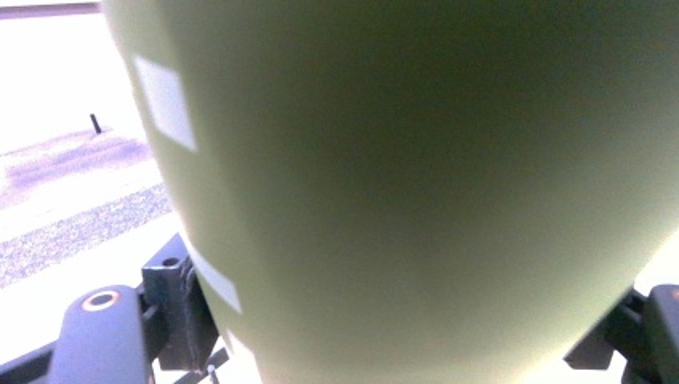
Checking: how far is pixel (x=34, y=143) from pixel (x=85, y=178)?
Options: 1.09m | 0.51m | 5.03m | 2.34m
0.51m
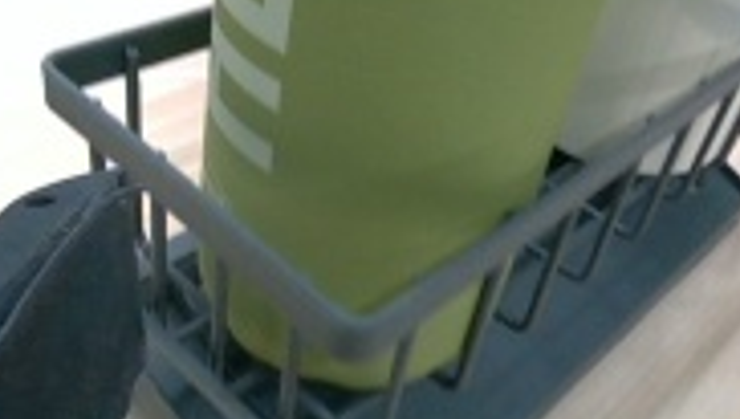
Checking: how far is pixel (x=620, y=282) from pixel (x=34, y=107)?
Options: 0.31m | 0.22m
0.22m
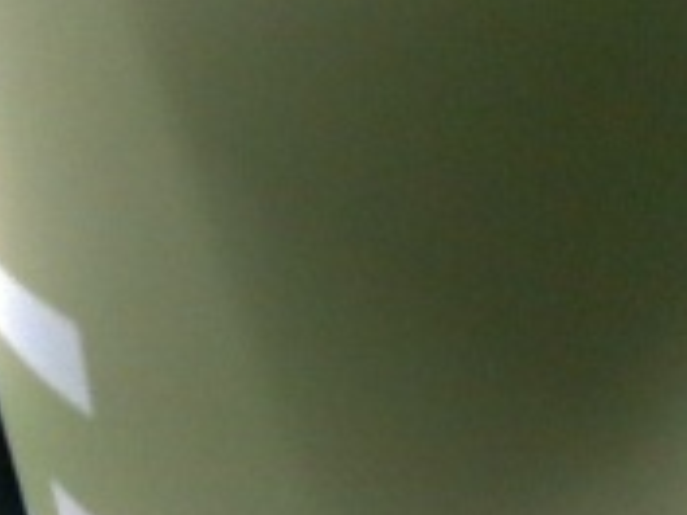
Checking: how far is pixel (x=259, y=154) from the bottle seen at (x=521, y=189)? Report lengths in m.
0.01m
